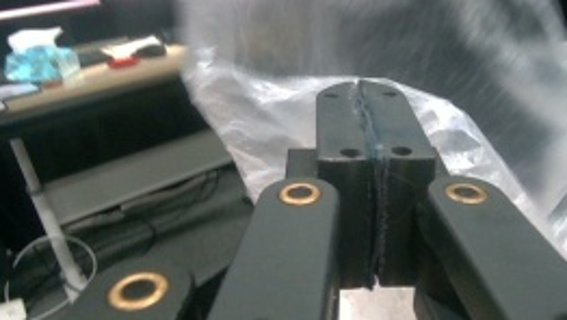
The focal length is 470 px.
> How far is pixel (139,221) from where the picture was taken?
Looking through the camera, pixel (139,221) is about 1.97 metres away.
> How much is the distance from pixel (139,221) to pixel (102,245)?
Going straight from pixel (139,221) to pixel (102,245) covers 0.17 metres.
> Quick one: depth of pixel (5,264)?
The camera is separated from pixel (5,264) by 1.56 metres.
> What's the depth to pixel (148,74)?
Measured from the camera, pixel (148,74) is 1.11 metres away.
> How far do you reckon pixel (5,264) is from pixel (31,165)?
The segment joining pixel (5,264) and pixel (31,165) has a length of 0.35 metres.
> Report the point-to-point distance between pixel (148,18) and pixel (89,29).
Measured point to point, pixel (148,18) and pixel (89,29) are 0.19 metres apart.
> Estimate the camera's range to pixel (102,245).
Pixel (102,245) has a depth from the camera of 1.85 metres.
